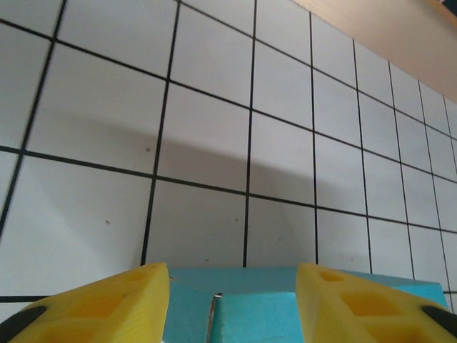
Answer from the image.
(1) Is the teal card at pixel (257, 304) less than 100mm from the gripper's fingertips? Write 1 for yes and 0 for no.
Solution: 1
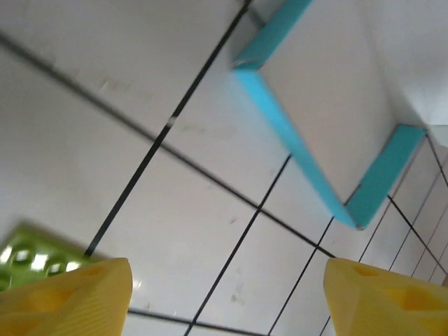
(2) Is the box at pixel (329, 92) less than 400mm from the gripper's fingertips? Write 1 for yes and 0 for no.
Solution: 1
